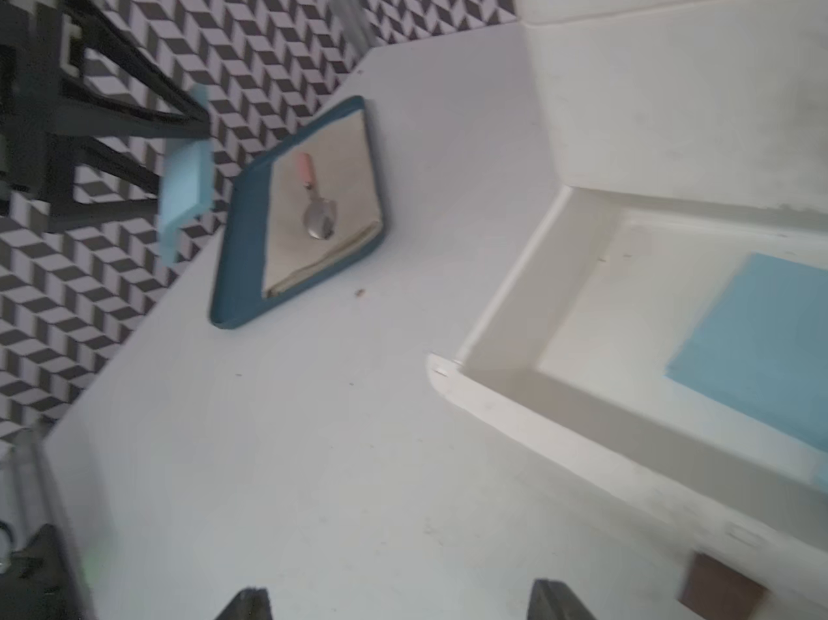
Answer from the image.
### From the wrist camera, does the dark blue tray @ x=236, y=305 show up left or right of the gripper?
Left.

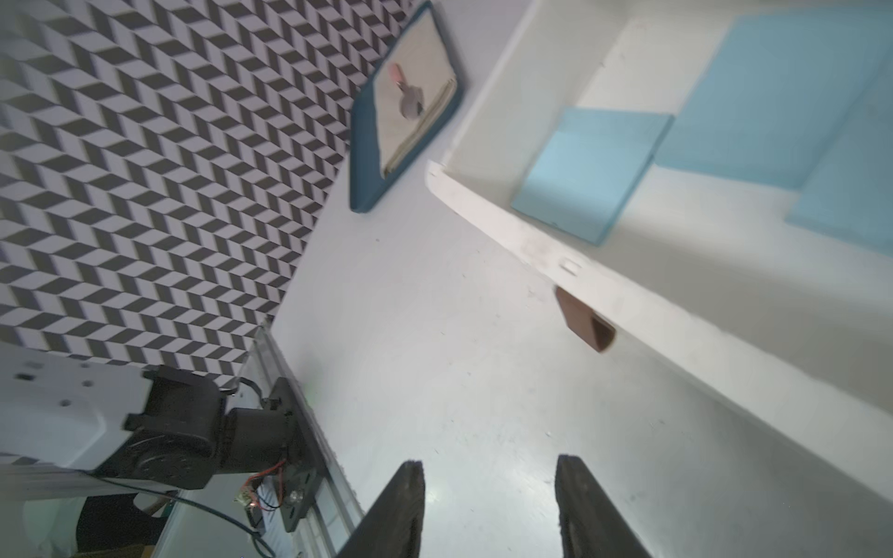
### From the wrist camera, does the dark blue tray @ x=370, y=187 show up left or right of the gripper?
Left.

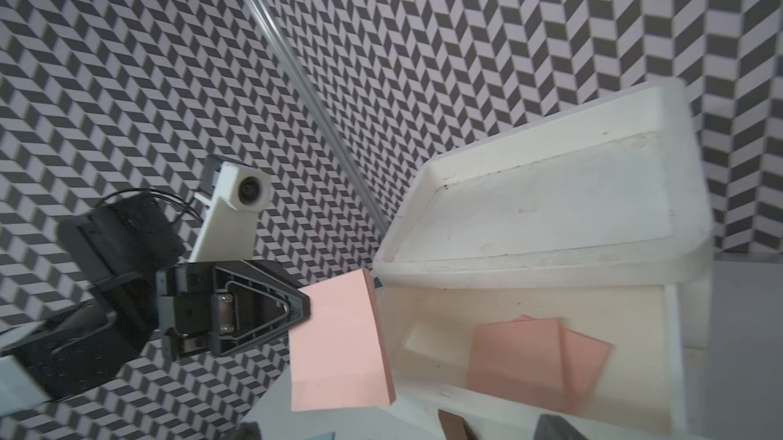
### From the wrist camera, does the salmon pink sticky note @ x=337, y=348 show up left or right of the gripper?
Left.

